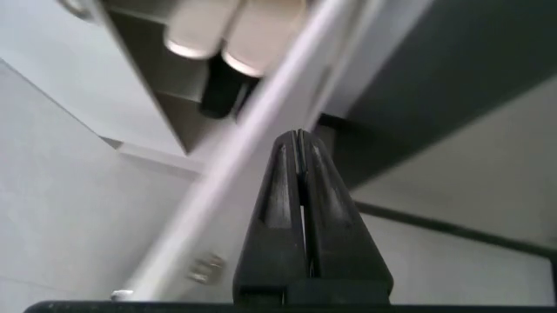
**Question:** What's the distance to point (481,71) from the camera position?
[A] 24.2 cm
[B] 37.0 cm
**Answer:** B

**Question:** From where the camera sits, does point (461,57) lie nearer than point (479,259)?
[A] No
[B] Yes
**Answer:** B

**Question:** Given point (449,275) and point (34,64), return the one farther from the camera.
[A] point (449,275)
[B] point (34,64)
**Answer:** A

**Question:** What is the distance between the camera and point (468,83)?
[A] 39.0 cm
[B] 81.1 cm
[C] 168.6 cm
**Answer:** A

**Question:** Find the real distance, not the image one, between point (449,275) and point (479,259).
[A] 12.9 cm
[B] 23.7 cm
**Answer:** A

